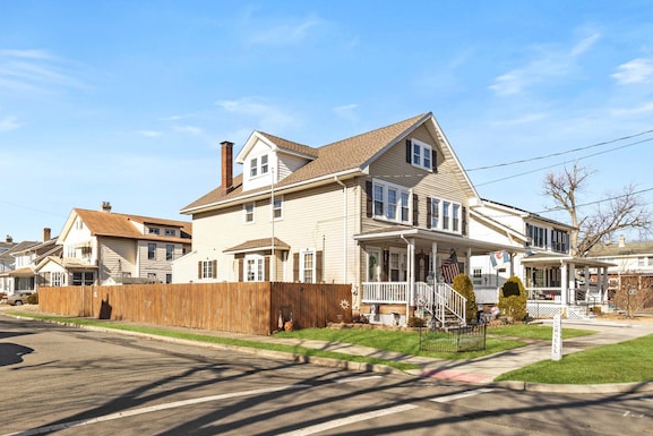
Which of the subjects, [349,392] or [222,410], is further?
[349,392]

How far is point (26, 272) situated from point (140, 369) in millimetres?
55733

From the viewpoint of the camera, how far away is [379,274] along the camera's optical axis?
2612 cm

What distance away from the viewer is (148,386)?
10387mm

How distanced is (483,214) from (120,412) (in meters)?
34.4

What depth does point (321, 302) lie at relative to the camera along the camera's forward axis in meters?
23.0

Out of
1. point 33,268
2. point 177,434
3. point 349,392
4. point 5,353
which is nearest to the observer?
point 177,434

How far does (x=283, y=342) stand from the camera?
1856 cm

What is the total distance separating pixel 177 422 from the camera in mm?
7644

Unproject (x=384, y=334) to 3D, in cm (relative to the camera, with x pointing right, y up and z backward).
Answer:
(203, -411, -1966)

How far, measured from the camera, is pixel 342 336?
1943 centimetres

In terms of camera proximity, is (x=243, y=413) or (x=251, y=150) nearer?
(x=243, y=413)

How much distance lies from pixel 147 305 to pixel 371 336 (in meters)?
14.9

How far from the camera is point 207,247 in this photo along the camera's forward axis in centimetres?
3439

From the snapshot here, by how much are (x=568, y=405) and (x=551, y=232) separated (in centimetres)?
3891

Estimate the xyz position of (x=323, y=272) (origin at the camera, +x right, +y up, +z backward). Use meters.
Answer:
(-0.16, -2.57, -26.39)

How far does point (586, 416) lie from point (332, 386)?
4.52 meters

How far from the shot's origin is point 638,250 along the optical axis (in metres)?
74.3

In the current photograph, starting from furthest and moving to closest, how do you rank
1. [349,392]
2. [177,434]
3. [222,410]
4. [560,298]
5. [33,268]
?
[33,268] → [560,298] → [349,392] → [222,410] → [177,434]

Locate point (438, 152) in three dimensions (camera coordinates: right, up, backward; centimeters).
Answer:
(616, 361, -3094)

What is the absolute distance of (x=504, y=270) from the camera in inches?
1521

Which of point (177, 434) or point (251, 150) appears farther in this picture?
point (251, 150)

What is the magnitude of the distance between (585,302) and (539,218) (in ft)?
29.0
